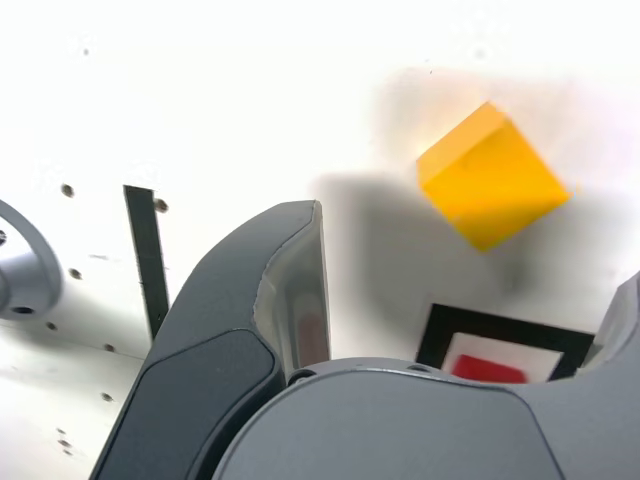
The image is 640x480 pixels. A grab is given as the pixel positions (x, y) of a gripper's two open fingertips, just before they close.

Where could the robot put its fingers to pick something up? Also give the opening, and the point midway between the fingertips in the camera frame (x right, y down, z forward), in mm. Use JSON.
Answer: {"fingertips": [[390, 184], [584, 146]], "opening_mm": 81, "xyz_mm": [73, -33, 174]}

